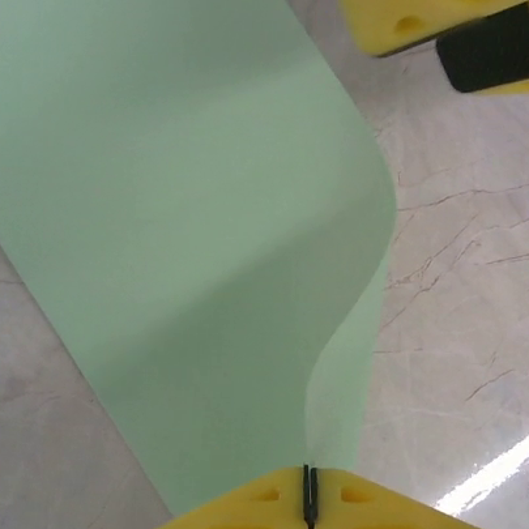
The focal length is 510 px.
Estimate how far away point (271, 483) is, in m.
0.082
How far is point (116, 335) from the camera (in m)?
0.141
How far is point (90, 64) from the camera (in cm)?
15.1
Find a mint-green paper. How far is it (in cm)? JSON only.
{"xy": [165, 158], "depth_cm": 15.0}
